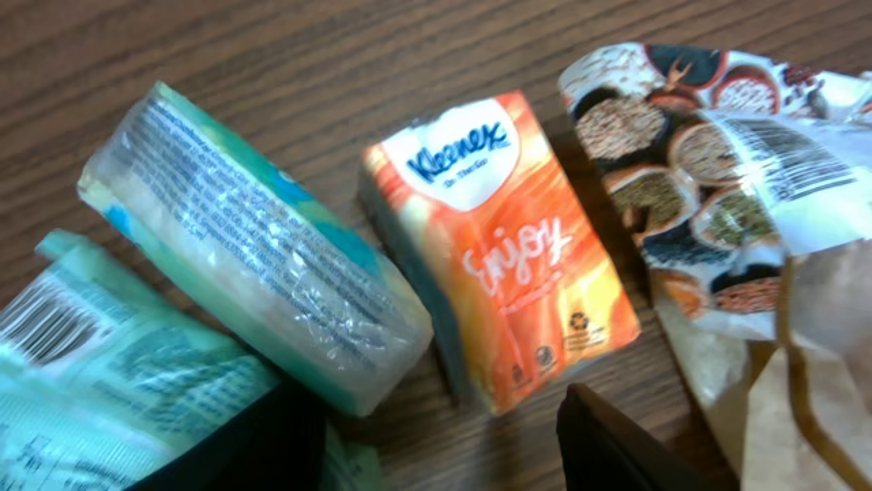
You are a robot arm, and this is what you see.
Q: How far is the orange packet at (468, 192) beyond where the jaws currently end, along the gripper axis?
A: 33 mm
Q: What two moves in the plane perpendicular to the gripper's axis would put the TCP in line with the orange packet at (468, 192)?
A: right: 8 mm and up: 36 mm
